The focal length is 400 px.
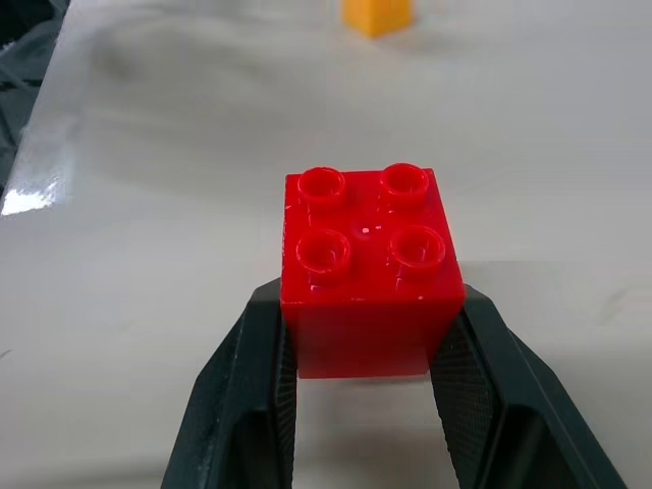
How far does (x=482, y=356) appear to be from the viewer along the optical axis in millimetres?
65

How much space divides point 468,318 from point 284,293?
0.033 metres

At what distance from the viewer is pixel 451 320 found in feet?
0.242

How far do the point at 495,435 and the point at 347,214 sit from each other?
0.045 meters

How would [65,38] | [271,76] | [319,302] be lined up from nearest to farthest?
[319,302] < [271,76] < [65,38]

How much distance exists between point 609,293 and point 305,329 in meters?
0.105

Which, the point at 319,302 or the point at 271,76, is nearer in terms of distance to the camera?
the point at 319,302

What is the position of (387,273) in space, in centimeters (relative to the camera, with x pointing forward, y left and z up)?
(7.1, -1.1, -0.5)

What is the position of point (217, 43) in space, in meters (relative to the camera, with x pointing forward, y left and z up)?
(0.249, 0.065, 0.123)

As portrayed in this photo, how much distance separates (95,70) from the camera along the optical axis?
237 mm

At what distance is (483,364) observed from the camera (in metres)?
0.064

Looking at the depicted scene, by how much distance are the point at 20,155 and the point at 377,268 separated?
0.651ft

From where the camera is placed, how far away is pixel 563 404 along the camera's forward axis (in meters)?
0.060

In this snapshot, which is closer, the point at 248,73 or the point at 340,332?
the point at 340,332

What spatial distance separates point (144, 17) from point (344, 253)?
0.961 feet

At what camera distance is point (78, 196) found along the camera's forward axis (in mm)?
168

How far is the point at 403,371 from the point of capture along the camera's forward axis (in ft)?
0.282

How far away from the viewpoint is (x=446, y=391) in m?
0.077

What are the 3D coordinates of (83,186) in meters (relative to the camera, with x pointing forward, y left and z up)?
(0.172, 0.103, 0.024)

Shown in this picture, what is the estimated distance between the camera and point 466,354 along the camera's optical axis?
6.8 centimetres

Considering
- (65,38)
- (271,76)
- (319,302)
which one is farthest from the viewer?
(65,38)

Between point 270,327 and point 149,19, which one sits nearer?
point 270,327

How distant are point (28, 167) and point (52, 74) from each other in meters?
0.089
